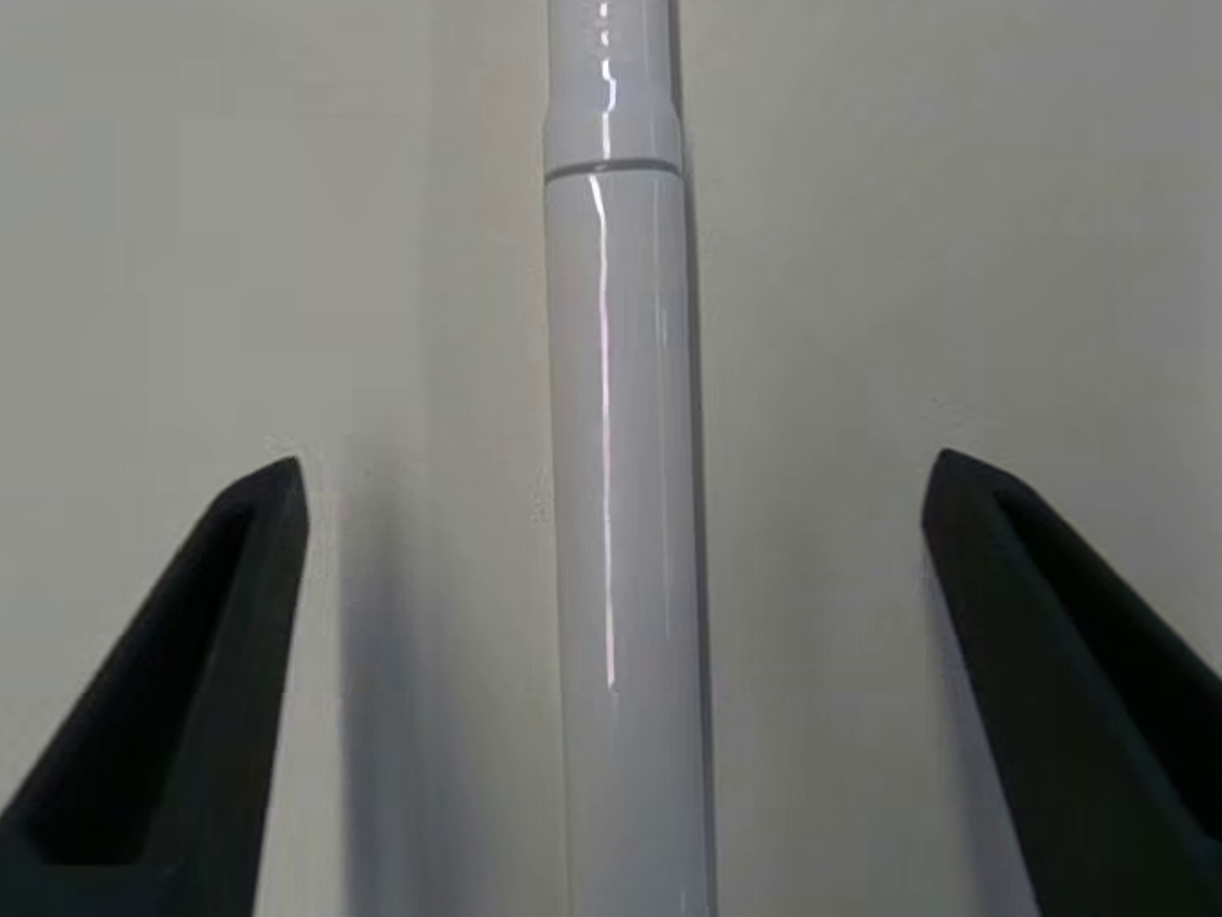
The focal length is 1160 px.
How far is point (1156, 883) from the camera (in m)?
0.081
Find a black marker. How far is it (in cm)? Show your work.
Position in the image: (625, 519)
Edge pixels: (553, 524), (700, 519)
Apparent size = sqrt((700 - 553)^2 + (524 - 519)^2) = 147 px
True size: about 1.8 cm
Distance = focal length * true size / apparent size = 1160 * 1.8 / 147 = 14.2 cm
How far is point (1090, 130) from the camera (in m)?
0.136
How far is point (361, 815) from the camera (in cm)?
15.3
